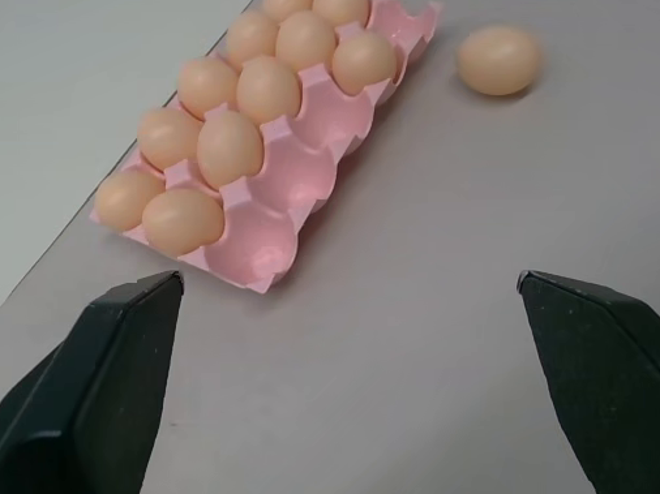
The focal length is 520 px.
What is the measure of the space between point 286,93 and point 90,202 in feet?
0.53

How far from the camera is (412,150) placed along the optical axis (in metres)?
0.31

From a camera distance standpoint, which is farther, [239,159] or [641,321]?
[239,159]

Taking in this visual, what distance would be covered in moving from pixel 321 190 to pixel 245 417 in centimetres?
12.6

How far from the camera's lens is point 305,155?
291mm

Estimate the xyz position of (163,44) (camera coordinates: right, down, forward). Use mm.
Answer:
(-140, -171, 429)

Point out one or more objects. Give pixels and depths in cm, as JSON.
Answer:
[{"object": "carton", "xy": [277, 230], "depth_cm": 27.3}]

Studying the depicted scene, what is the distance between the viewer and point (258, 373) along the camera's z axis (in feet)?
0.84

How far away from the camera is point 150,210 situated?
269mm

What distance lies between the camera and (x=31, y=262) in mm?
334

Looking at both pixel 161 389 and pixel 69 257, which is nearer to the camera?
pixel 161 389

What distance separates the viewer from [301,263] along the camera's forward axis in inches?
11.34

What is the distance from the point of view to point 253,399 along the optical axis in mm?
250

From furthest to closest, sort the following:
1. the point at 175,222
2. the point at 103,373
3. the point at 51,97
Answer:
the point at 51,97
the point at 175,222
the point at 103,373

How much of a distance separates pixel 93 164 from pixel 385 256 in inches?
9.11

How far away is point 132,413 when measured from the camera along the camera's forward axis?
0.07 m

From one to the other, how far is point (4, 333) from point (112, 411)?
0.30 m

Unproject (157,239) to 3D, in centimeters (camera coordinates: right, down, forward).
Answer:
(-9.2, -0.4, 27.0)
